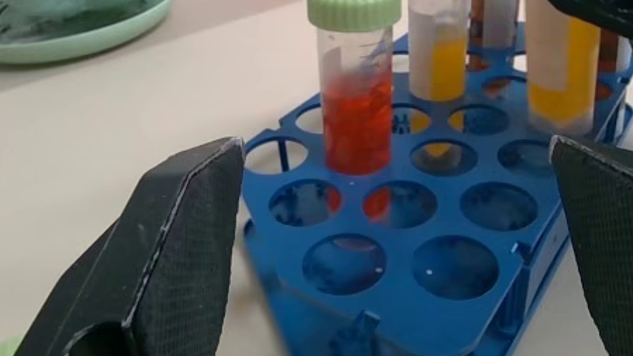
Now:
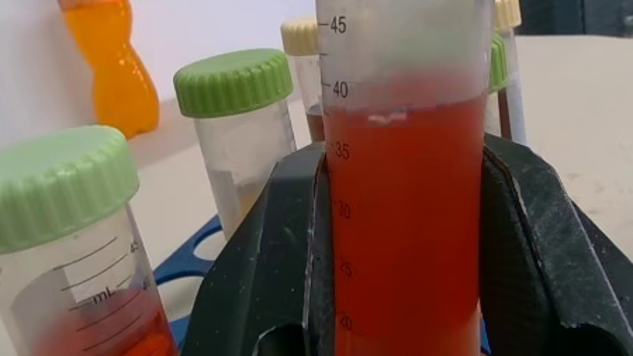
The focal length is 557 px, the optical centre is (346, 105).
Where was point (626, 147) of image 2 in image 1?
out of view
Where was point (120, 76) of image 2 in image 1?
out of view
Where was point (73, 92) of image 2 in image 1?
out of view
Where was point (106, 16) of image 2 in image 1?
out of view
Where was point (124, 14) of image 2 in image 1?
out of view
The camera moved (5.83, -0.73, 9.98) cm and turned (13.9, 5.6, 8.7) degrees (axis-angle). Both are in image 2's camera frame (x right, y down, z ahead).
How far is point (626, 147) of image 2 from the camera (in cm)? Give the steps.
In image 1: out of view, so can't triangulate
Depth: about 34.8 cm
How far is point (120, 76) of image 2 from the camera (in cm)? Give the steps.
In image 1: out of view, so can't triangulate
Depth: about 53.4 cm
